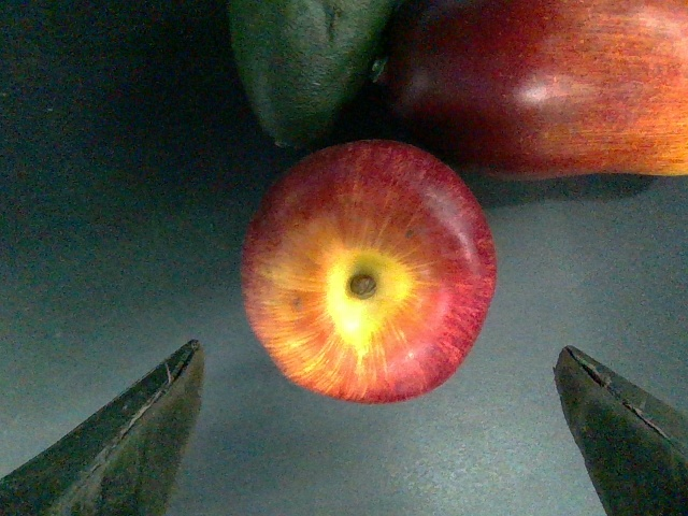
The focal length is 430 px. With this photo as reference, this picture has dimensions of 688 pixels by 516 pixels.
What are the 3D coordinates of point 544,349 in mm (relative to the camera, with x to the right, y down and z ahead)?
(86, 37, 182)

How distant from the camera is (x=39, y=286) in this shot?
18.5cm

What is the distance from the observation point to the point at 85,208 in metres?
0.182

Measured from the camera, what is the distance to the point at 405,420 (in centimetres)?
18.6

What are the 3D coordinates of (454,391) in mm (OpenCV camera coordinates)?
(48, 56, 184)

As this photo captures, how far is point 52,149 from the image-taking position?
0.181 metres

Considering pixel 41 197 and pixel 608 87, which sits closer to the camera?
pixel 608 87

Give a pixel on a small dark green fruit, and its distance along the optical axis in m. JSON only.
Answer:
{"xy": [306, 65], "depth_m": 0.126}

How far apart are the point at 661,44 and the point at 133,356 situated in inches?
8.42

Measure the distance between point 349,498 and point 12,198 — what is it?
197 mm

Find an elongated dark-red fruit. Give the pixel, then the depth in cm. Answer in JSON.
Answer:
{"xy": [548, 87], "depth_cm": 11.5}

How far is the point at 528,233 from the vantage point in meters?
0.179

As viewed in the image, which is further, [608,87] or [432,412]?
[432,412]

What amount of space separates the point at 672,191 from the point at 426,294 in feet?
0.454

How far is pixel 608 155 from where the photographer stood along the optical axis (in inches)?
4.98

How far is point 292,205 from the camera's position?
0.114 metres

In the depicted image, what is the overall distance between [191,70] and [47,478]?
16.3 cm

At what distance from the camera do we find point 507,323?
0.182 metres

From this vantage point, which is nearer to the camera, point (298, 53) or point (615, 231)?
point (298, 53)

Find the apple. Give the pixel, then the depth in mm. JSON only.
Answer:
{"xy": [368, 272], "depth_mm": 111}
